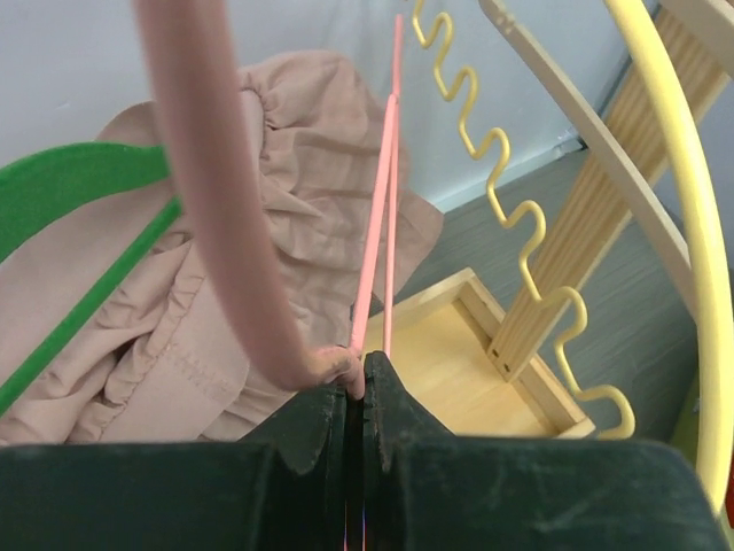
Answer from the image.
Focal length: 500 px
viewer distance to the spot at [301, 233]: 0.260 metres.
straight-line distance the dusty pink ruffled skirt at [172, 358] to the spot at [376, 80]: 0.405 metres.
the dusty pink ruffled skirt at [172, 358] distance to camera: 0.195 metres.
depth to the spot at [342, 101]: 0.257 metres.
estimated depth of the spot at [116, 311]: 0.199 metres.
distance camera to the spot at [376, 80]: 0.513 metres.
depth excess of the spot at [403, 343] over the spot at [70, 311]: 0.454 metres.
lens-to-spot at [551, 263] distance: 0.438 metres.
